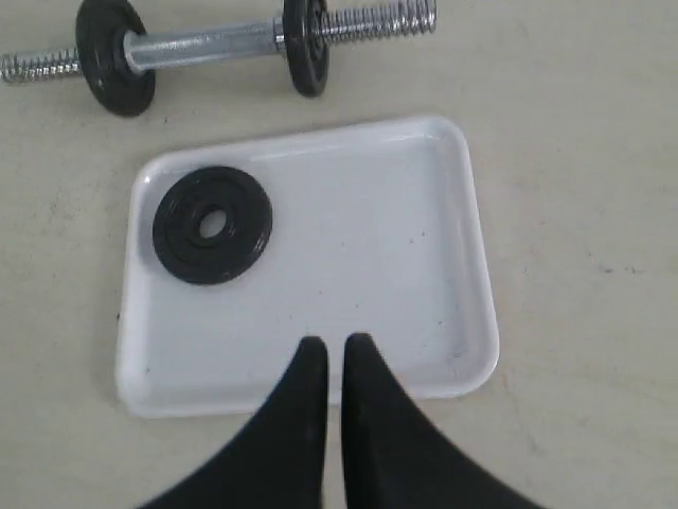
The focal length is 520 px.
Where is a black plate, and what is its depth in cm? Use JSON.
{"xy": [213, 223], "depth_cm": 40.7}
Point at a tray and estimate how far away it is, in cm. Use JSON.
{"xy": [371, 244], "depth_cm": 38.1}
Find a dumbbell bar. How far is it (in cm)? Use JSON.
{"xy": [202, 45], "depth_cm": 40.8}
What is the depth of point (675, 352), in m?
0.321
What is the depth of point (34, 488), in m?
0.362
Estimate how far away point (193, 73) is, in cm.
46.6
